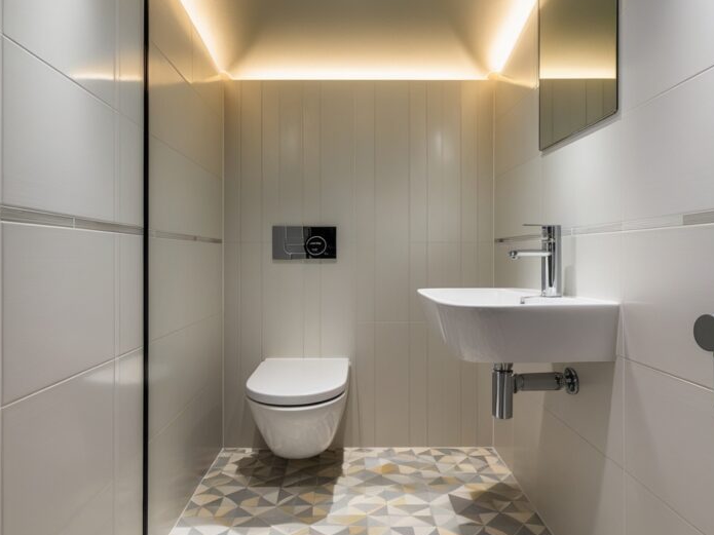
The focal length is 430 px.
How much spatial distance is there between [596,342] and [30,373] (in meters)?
1.34

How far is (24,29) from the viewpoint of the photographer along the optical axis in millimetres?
897

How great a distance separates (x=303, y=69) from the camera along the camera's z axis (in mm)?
2254

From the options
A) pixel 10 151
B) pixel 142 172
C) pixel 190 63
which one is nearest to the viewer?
pixel 10 151

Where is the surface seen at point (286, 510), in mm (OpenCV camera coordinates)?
(-273, 958, 1735)

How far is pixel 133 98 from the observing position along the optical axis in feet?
4.47

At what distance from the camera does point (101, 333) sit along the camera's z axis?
1.19 m

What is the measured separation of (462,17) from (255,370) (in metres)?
1.95

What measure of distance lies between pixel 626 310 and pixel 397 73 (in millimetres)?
1687

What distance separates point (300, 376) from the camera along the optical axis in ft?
6.29

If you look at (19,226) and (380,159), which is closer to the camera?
(19,226)

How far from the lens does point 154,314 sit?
4.89 feet

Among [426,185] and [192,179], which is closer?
[192,179]

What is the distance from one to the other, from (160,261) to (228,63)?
1.19 meters

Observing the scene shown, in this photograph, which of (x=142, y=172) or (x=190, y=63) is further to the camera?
(x=190, y=63)

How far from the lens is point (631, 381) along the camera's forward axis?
42.9 inches

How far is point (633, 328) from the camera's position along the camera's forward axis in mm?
1086

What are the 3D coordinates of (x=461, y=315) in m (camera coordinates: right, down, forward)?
(0.28, 0.13, 1.14)

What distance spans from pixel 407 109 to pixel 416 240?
684 millimetres

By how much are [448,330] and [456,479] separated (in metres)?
1.08

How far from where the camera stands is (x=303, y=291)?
227cm

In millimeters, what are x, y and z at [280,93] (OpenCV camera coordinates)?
(-384, -894, 2254)

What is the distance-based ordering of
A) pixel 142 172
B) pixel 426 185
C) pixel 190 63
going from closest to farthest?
pixel 142 172 < pixel 190 63 < pixel 426 185
